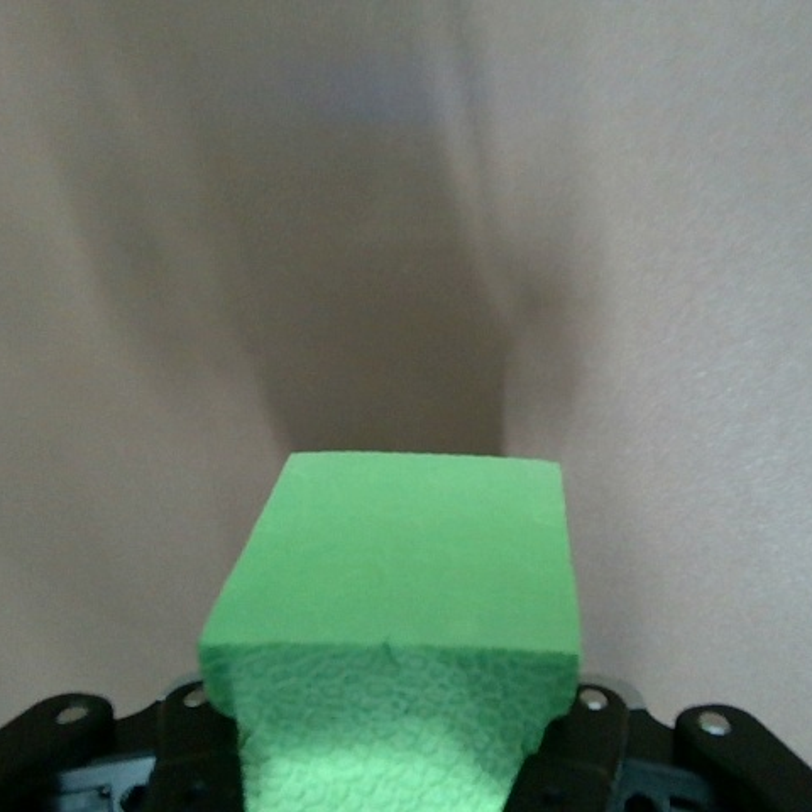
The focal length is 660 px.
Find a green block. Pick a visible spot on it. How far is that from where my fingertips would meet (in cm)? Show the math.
Where the fingertips would meet: pixel (417, 661), depth ≈ 16.4 cm
Green block: pixel (391, 647), depth ≈ 9.9 cm
Ahead = object depth − fingertip depth = 9.9 − 16.4 = -6.5 cm
Right of the fingertips ≈ 0.0 cm
Down from the fingertips ≈ -2.7 cm
Distance = √(ahead² + right² + down²) = √((-6.5)² + 0.0² + (-2.7)²) = 7.0 cm
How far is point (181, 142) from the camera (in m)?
0.178
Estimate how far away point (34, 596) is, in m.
0.253
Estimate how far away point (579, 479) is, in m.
0.195
